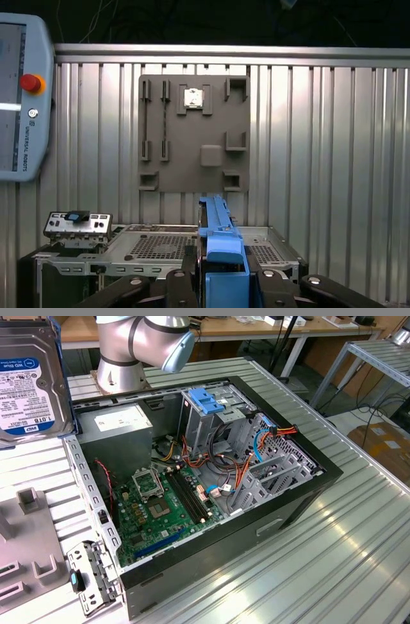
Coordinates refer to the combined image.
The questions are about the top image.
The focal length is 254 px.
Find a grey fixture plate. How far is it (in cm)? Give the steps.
Position in the image: (192, 129)
Edges: (194, 193), (194, 75)
Size in the image = 193 − 75 = 118 px
True size ≈ 21.6 cm
Depth = focal length × true size ÷ size in the image = 254 × 21.6 ÷ 118 = 46.5 cm
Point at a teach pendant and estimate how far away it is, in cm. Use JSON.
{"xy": [19, 96], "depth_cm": 44.2}
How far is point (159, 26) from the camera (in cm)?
129.3
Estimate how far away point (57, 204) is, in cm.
47.9
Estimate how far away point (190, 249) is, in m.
0.14
